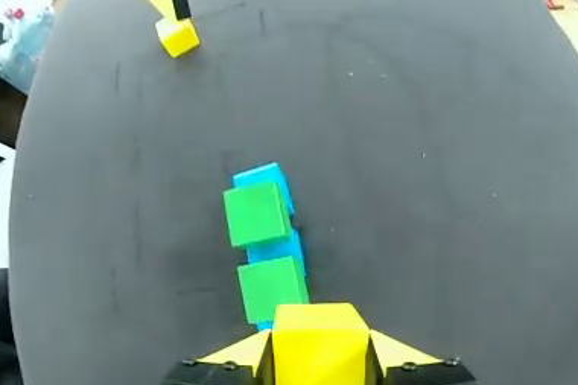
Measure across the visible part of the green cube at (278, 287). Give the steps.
Real span ≈ 3.3 cm
Edges: (242, 295), (304, 283)
Span in pixels = √((304 − 242)² + (295 − 283)²) = 63 px
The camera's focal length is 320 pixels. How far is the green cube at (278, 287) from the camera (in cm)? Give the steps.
Depth = focal length × real span ÷ span in pixels = 320 × 3.3 ÷ 63 = 16.8 cm
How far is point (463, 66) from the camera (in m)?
0.241
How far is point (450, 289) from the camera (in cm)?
20.6
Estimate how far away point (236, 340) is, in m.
0.209
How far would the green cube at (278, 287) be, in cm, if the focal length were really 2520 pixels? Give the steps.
Depth = focal length × real span ÷ span in pixels = 2520 × 3.3 ÷ 63 = 132.0 cm
